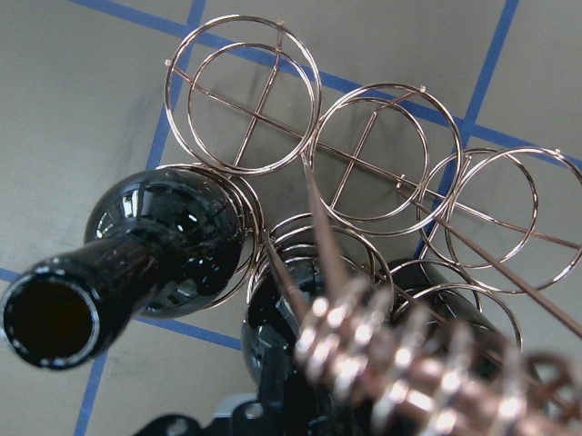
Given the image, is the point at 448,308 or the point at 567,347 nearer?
the point at 448,308

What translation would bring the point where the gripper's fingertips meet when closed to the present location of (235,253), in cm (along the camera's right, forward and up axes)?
(-4.0, 4.2, 4.2)

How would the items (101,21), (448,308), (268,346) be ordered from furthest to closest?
(101,21), (448,308), (268,346)

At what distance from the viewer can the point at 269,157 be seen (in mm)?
347

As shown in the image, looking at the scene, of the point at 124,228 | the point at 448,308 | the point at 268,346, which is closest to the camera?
the point at 124,228

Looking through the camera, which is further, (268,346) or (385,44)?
(385,44)

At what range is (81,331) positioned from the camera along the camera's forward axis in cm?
10.1

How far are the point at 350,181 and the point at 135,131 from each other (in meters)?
0.181

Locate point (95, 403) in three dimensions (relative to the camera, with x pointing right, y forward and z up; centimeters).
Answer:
(-18.2, 38.0, -17.1)

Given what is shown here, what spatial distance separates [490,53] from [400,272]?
19.2cm

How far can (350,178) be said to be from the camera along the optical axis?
1.150 ft

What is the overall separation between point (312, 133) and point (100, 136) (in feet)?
0.623

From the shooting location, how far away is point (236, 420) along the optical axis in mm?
110

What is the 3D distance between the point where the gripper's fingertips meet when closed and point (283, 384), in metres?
0.034

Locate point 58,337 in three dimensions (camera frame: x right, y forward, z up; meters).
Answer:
(-0.058, 0.102, -0.030)

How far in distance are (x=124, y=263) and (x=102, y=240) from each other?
0.055ft

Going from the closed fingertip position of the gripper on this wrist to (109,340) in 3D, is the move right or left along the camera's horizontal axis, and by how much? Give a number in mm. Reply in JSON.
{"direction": "left", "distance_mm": 57}

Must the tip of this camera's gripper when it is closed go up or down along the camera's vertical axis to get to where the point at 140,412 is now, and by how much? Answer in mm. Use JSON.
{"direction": "down", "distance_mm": 120}

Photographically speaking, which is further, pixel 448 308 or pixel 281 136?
pixel 281 136

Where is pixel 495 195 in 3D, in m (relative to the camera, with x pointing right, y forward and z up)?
(0.167, 0.353, 0.017)

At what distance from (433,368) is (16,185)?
0.357m

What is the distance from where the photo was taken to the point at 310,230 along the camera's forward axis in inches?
13.85

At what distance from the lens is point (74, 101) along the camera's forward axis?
1.113ft

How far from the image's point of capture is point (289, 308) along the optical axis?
0.635 ft

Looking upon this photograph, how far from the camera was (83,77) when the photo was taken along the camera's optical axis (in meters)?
0.336

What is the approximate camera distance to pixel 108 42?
0.332 metres

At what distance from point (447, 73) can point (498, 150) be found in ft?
0.249
